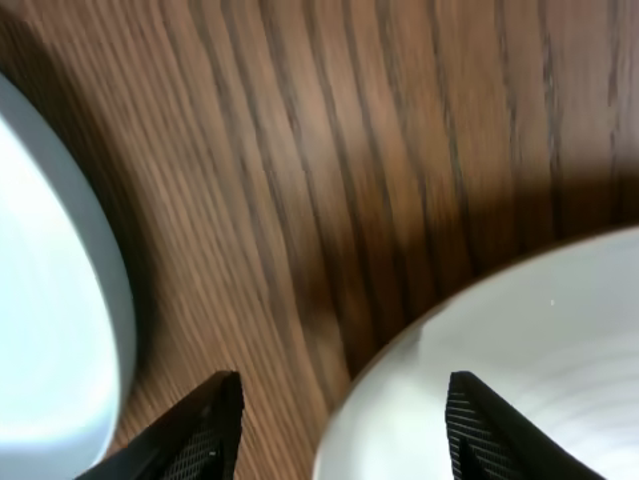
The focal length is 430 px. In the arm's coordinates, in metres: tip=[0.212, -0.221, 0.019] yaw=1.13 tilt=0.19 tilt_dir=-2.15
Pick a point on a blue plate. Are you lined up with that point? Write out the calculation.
Blue plate: at (8, 294)
Going straight down, the gripper lands at: (356, 325)
Gap right in the picture: about -0.117 m
Gap up in the picture: about -0.004 m
Picture right, in the arm's axes = (cos(yaw), sin(yaw)) = (cos(1.13), sin(1.13)) = (0.427, 0.904)
Picture up, in the arm's axes = (-sin(yaw), cos(yaw)) = (-0.904, 0.427)
Move = gap right * picture right + gap up * picture up = -0.117 * (0.427, 0.904) + (-0.004) * (-0.904, 0.427) = (-0.046, -0.107) m
Goal = tip + move = (0.212, -0.221) + (-0.046, -0.107) = (0.166, -0.328) m
Length of the move = sqrt((-0.046)^2 + (-0.107)^2) = 0.116 m
Lined up (within 0.02 m)? 0.116 >= 0.02, so no
